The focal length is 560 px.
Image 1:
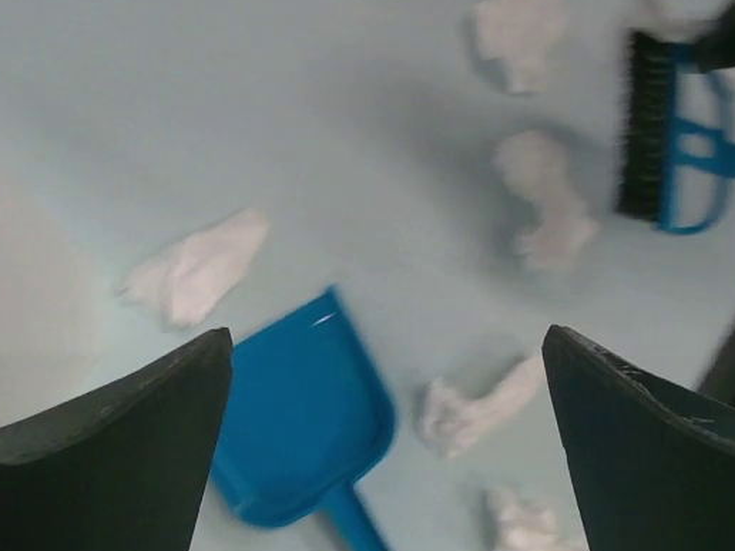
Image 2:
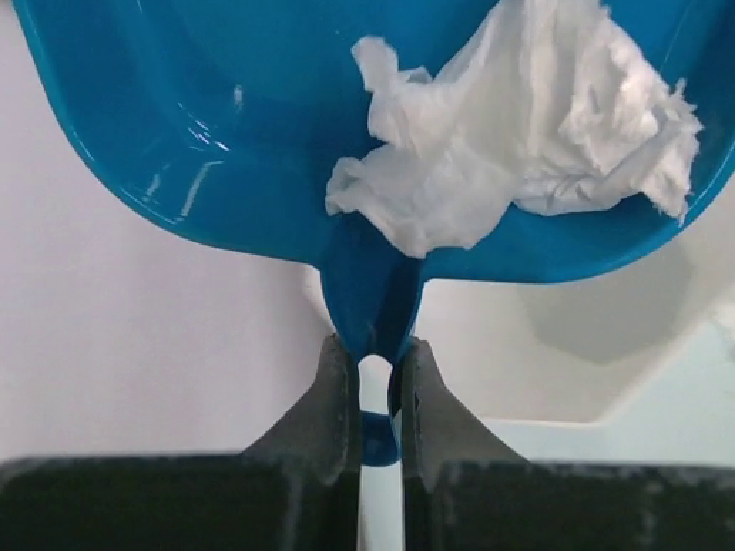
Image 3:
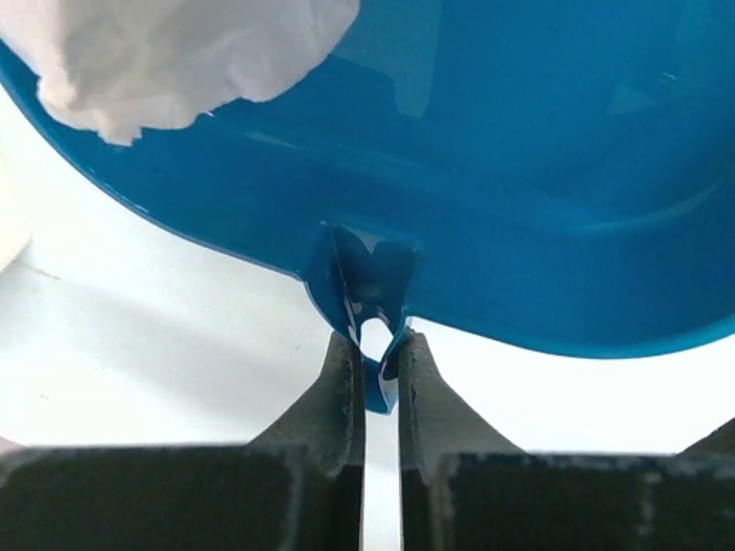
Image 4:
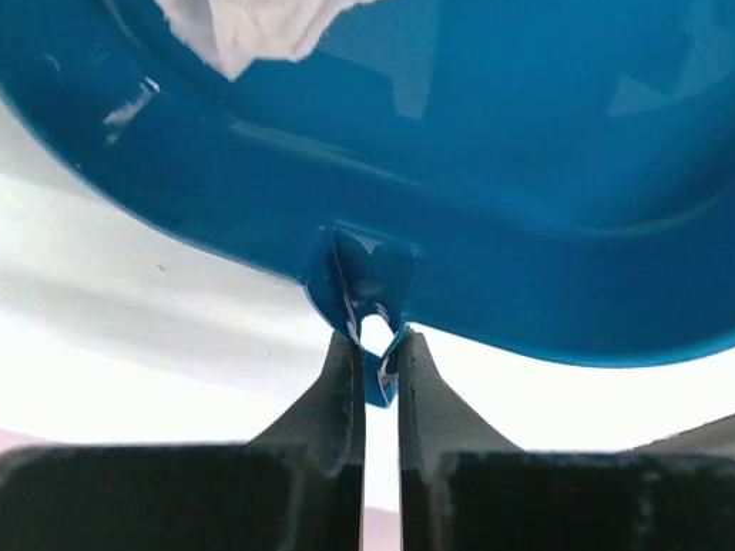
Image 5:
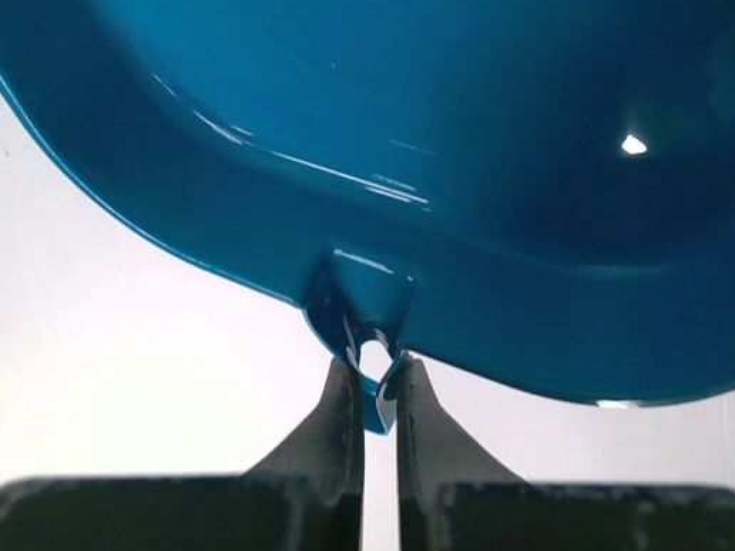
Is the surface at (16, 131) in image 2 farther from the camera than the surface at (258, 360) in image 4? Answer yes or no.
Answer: yes
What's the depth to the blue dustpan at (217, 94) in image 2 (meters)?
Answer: roughly 0.120 m
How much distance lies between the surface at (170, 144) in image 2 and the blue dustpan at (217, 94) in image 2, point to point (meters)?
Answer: roughly 0.015 m
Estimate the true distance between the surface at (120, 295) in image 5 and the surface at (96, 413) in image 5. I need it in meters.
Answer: roughly 0.108 m
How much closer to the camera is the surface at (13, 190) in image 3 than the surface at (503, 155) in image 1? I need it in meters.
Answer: 0.161 m
